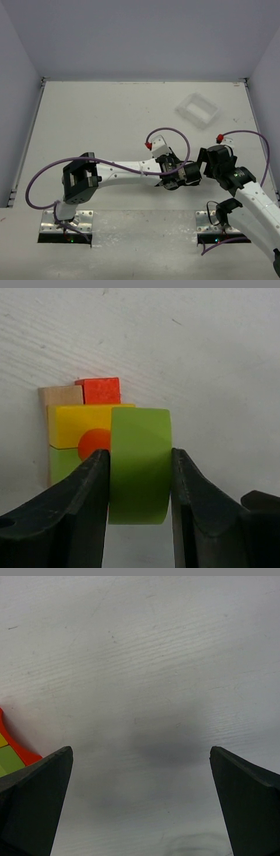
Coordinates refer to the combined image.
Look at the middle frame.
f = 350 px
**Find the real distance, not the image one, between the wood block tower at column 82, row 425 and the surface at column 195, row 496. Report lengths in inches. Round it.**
5 inches

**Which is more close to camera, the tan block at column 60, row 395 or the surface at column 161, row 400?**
the tan block at column 60, row 395

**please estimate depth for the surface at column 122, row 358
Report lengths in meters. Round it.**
0.27 meters

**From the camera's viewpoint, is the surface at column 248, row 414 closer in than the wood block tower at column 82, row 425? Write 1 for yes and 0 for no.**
0

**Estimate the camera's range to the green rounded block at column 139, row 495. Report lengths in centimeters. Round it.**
14 centimeters

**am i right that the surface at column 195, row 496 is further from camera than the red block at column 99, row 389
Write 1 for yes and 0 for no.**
0

